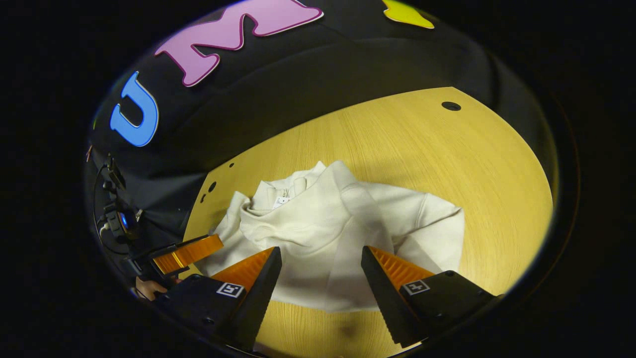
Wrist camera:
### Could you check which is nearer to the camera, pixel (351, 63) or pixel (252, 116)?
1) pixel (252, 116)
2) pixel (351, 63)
2

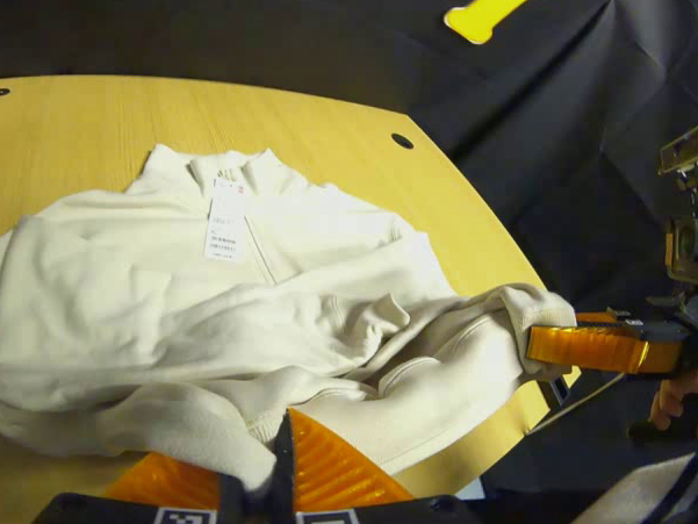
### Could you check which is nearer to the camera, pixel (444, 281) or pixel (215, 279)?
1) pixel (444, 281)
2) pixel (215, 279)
2

